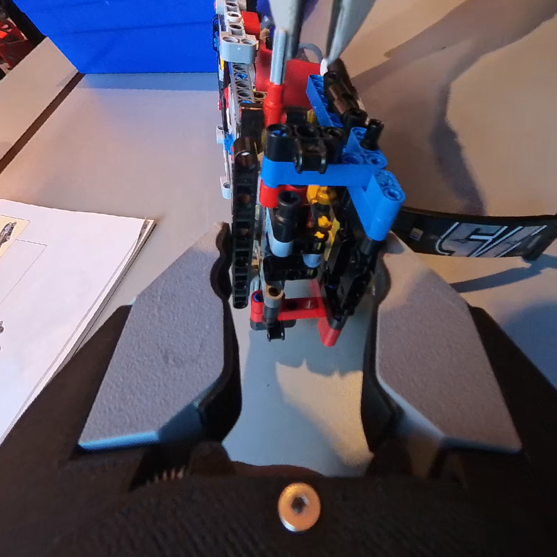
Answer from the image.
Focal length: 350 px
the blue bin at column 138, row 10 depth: 334 mm
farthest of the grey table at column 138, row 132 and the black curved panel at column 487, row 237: the grey table
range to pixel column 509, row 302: 163 mm
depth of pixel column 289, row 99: 168 mm
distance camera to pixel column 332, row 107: 130 mm
